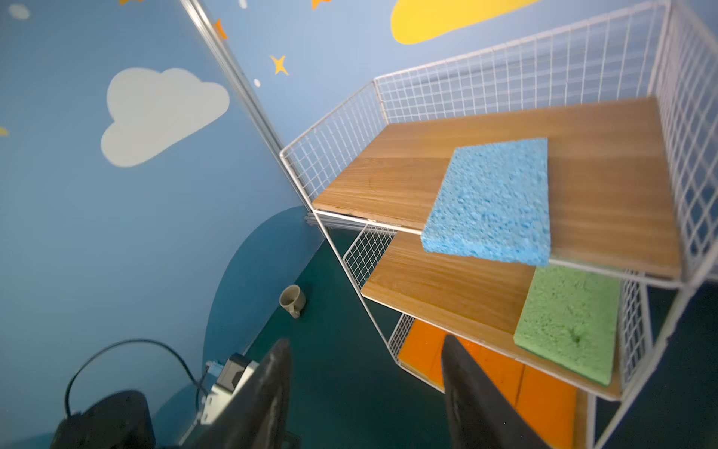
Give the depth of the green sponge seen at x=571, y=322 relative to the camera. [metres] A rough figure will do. about 0.24 meters
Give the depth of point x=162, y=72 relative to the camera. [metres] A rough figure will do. about 0.59 meters
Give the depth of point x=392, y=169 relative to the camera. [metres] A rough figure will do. about 0.29 meters
